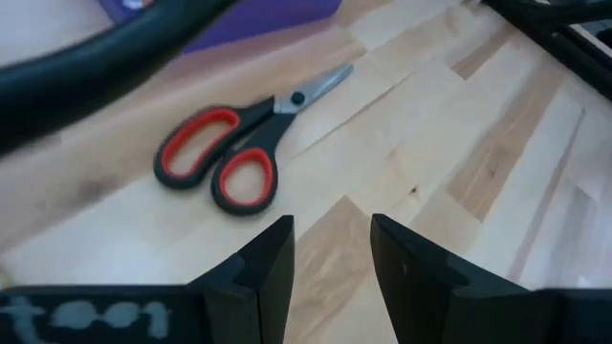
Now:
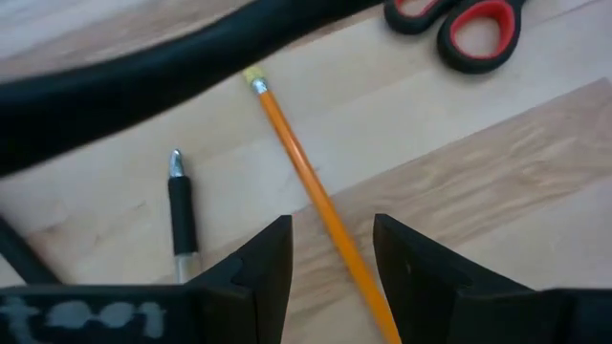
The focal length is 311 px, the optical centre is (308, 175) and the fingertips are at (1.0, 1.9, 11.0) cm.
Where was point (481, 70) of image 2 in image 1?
[254, 210]
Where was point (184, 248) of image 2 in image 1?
out of view
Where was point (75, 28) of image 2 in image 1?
out of view
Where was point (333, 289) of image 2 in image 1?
out of view
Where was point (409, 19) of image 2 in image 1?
[180, 176]
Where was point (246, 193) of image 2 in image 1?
out of view
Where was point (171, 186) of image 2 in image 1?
out of view
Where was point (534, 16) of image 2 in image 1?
[285, 155]
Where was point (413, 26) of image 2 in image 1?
[186, 181]
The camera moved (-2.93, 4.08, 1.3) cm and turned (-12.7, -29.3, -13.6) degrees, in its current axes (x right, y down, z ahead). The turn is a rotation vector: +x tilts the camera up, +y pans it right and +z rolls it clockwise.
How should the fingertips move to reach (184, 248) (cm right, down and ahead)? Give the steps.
Match in image 1: out of view, so can't triangulate
Depth by eye ≈ 15.2 cm
Right of the camera = (x − centre x) × depth ÷ focal length = (184 − 308) × 15.2 ÷ 311 = -6.1 cm
Down from the camera = (y − centre y) × depth ÷ focal length = (248 − 175) × 15.2 ÷ 311 = 3.6 cm
Offset = (right, down, depth) − fingertips = (-6.1, 3.6, 15.2) − (1.0, 1.9, 11.0) = (-7.1, 1.7, 4.2) cm
Would closing now pinch that exact spot? no
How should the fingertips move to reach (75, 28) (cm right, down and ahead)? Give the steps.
Match in image 1: out of view, so can't triangulate
Depth by eye ≈ 19.8 cm
Right of the camera ≈ -15.1 cm
Down from the camera ≈ -9.5 cm
Offset = (right, down, depth) − fingertips = (-15.1, -9.5, 19.8) − (1.0, 1.9, 11.0) = (-16.1, -11.4, 8.8) cm
Would closing now pinch that exact spot? no
